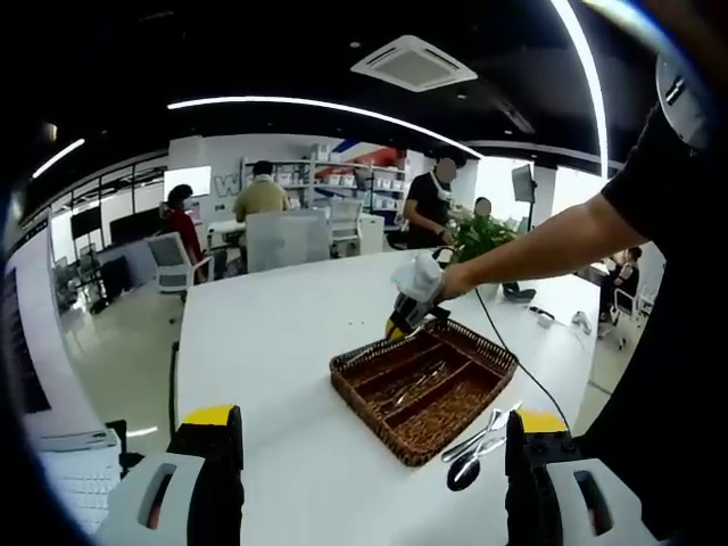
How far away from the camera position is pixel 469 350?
0.566 m

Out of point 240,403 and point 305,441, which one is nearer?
point 305,441

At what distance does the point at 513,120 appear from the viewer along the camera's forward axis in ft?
8.769

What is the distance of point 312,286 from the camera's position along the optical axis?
2.931 ft

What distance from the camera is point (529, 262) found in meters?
0.311

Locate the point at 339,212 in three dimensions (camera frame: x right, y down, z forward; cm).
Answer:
(-45.8, -99.1, 272.9)

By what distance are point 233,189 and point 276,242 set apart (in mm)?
3606

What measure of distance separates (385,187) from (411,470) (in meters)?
5.338

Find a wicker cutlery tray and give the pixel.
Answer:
(421, 387)

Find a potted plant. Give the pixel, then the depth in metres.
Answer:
(480,236), 0.838 metres

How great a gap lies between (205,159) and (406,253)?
14.126 feet

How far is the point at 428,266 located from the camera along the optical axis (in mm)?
369

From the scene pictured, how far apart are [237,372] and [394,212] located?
199.16 inches

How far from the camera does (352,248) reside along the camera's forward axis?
3.100m

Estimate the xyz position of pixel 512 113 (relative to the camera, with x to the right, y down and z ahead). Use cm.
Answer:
(206.1, -279.2, 245.2)

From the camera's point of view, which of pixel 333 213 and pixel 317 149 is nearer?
pixel 333 213

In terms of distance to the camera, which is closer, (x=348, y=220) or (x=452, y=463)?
(x=452, y=463)

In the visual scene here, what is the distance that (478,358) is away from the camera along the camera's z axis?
53.8 centimetres

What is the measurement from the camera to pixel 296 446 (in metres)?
0.309
